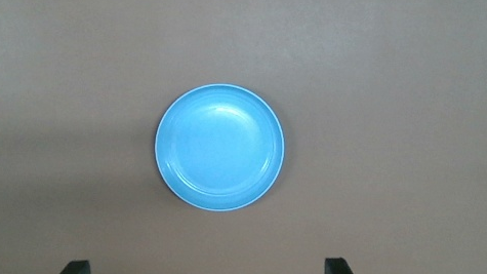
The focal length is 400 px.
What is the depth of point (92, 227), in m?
0.64
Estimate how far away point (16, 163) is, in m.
0.63
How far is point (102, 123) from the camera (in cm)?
62.2
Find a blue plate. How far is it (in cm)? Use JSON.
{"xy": [219, 146], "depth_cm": 62.5}
